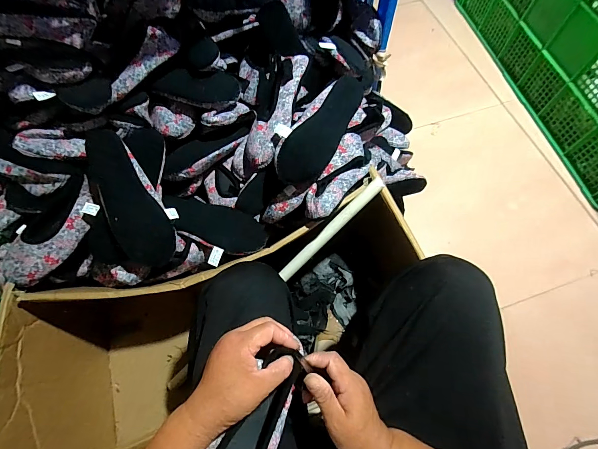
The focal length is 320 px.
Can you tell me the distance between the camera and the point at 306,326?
75.9 cm

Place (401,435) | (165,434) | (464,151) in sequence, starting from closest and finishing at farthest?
(165,434)
(401,435)
(464,151)

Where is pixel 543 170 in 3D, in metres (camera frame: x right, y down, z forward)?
(0.770, -0.170, 1.016)

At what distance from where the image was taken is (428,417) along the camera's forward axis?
0.395 meters

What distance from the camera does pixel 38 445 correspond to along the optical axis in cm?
54.7

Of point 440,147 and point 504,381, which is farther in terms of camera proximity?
point 440,147

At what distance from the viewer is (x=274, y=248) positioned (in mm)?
624

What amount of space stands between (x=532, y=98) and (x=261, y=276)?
1.234 metres

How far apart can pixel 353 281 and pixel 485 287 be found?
0.370 meters

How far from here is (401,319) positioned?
45.3cm

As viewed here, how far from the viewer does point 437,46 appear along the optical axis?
50.77 inches

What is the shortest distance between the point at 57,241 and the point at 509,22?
157.1 cm

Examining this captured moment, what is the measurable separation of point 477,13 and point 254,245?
1.426 m

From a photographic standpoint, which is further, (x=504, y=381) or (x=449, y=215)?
(x=449, y=215)

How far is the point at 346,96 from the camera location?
641 millimetres

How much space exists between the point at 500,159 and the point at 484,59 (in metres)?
0.456

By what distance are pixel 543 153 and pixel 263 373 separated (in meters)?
1.178

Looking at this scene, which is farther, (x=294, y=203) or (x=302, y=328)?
(x=302, y=328)

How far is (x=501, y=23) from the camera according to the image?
1233mm

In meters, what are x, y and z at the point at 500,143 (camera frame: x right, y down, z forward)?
(0.658, -0.263, 1.050)

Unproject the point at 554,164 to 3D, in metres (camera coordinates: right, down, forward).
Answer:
(0.828, -0.193, 1.043)

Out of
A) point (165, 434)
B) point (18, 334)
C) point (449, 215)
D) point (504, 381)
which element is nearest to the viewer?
point (165, 434)

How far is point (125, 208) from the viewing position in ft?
1.860
